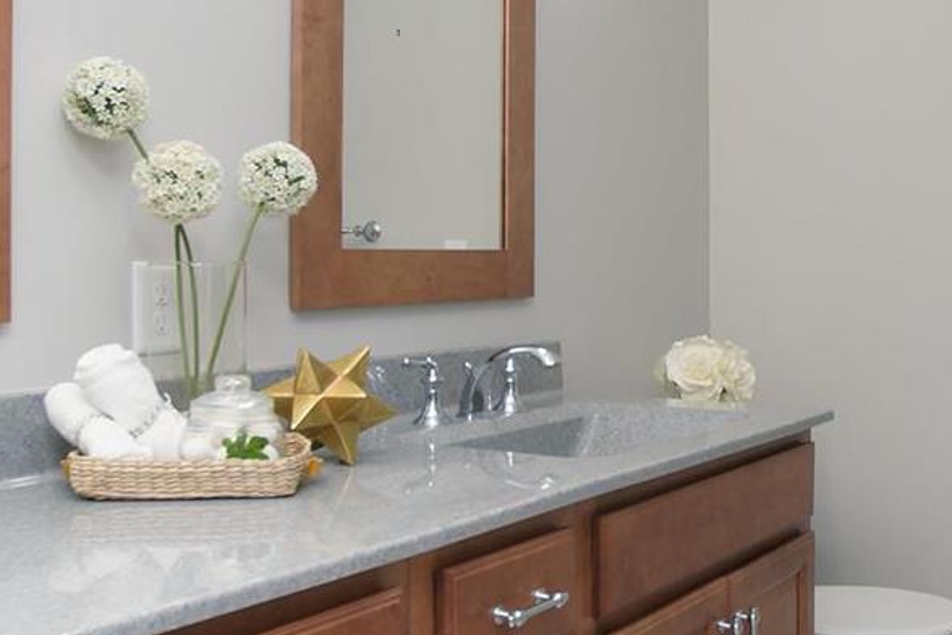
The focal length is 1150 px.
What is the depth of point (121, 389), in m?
1.322
